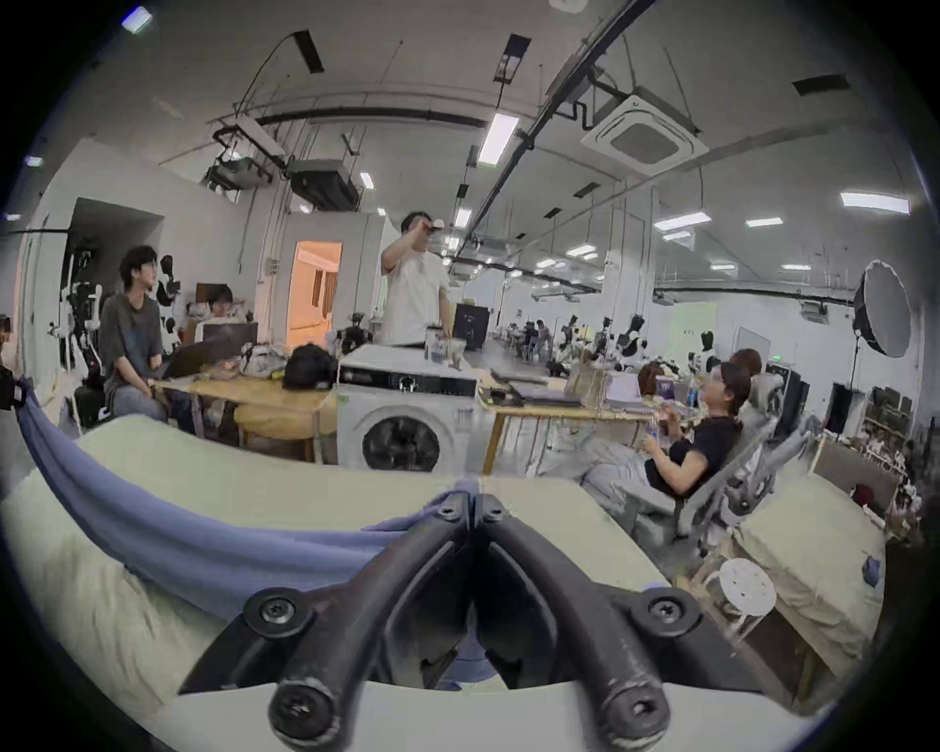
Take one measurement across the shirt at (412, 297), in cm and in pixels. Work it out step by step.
Actual size ≈ 31.3 cm
Edge pixels: (387, 295), (438, 301)
Size in the image = √((438 - 387)² + (301 - 295)²) = 51 px
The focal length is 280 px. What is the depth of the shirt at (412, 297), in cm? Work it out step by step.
Distance from the camera = focal length × actual size / size in the image = 280 × 31.3 / 51 = 171.8 cm
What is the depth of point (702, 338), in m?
2.880
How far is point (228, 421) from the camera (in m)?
1.276
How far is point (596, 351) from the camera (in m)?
4.764
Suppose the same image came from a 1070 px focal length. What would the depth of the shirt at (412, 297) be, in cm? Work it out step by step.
Distance from the camera = focal length × actual size / size in the image = 1070 × 31.3 / 51 = 656.7 cm
